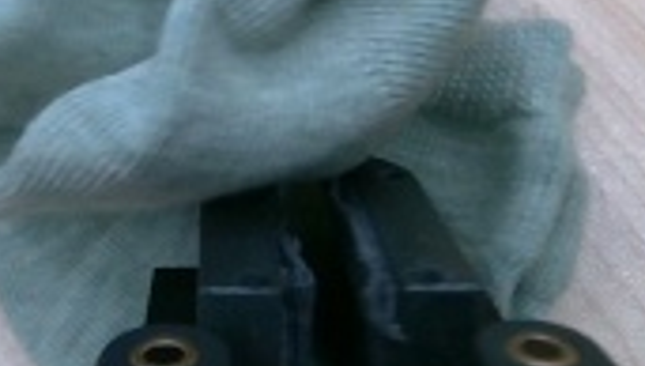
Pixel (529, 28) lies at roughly 4.0 inches from the camera.
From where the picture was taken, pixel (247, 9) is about 3.0 inches away.
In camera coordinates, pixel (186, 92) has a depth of 3.0 inches.
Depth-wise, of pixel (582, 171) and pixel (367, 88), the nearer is pixel (367, 88).
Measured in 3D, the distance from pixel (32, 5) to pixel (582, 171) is 3.0 inches.
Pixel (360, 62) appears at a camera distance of 3.2 inches.
